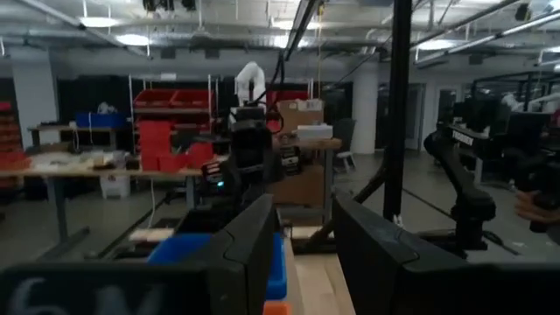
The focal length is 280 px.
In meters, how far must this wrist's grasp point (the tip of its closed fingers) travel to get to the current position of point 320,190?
2.479

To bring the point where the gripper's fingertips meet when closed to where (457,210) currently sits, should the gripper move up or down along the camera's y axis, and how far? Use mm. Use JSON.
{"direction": "down", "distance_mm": 126}

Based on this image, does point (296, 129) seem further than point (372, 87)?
No

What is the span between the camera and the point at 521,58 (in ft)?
17.053

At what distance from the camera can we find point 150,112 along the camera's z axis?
13.440ft

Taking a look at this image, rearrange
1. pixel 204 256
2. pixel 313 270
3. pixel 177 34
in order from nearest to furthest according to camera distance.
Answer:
pixel 204 256 → pixel 313 270 → pixel 177 34

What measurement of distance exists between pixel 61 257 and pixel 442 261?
3.162 m

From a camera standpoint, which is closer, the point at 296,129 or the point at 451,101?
the point at 296,129

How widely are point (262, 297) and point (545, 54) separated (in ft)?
23.500

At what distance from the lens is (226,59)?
527.8 cm

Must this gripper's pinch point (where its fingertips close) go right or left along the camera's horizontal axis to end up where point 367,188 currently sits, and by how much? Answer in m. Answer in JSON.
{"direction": "right", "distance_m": 0.217}

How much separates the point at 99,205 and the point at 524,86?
7080 millimetres

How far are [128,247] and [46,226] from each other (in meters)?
3.103

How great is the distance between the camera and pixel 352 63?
5574 millimetres

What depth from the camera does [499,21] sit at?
4.477m

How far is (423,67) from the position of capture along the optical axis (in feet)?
17.706

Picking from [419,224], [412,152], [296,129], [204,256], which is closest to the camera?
[204,256]

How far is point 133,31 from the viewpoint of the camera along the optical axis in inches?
191.72

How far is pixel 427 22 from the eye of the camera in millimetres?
4557

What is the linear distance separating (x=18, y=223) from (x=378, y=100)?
18.670ft

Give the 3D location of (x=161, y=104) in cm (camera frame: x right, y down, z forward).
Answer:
(-176.9, -81.5, 414.3)

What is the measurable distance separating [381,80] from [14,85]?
6.445 meters

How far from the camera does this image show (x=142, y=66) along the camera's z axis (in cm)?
504.3

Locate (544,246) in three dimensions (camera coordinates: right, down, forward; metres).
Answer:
(2.444, 0.802, 2.609)

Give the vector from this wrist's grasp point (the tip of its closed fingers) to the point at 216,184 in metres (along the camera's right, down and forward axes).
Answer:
(-0.131, 0.025, 0.413)

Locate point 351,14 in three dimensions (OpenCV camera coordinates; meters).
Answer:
(1.158, -2.432, 4.701)
